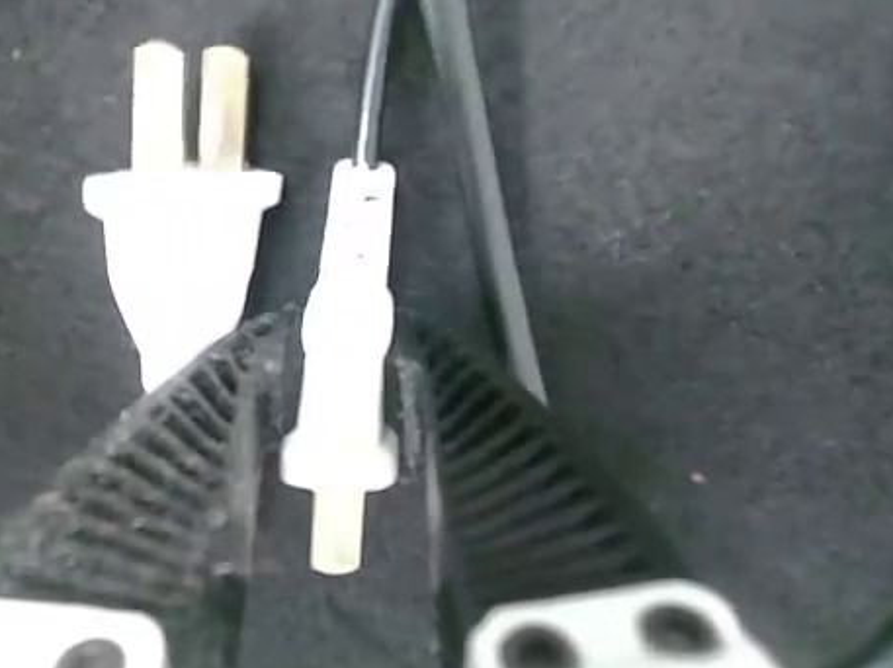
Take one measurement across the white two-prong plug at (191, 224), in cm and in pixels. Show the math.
True span ≈ 3.8 cm
Edge pixels: (142, 46), (222, 334)
Span in pixels = sqrt((222 - 142)^2 + (334 - 46)^2) = 299 px
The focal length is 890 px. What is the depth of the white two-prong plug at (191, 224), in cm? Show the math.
Distance = focal length * true span / span in pixels = 890 * 3.8 / 299 = 11.3 cm
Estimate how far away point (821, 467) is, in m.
0.130
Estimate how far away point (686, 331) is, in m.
0.123
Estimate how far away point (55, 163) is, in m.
0.118
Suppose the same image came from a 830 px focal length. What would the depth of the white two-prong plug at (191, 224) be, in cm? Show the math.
Distance = focal length * true span / span in pixels = 830 * 3.8 / 299 = 10.5 cm
